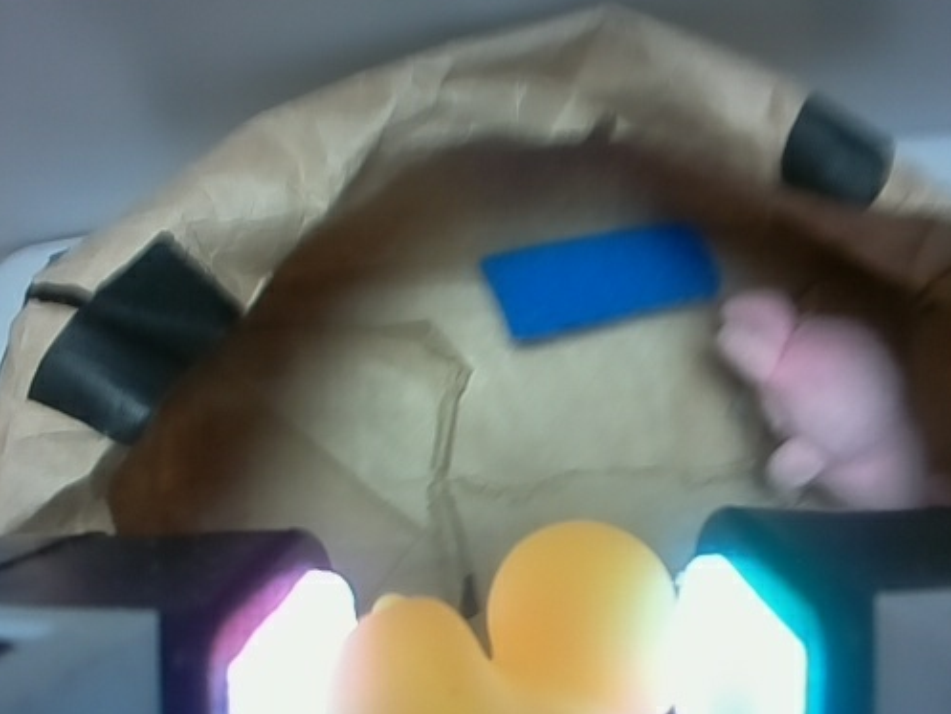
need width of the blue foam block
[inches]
1.2 in
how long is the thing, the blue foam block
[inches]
2.7 in
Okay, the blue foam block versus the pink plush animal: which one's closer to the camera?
the pink plush animal
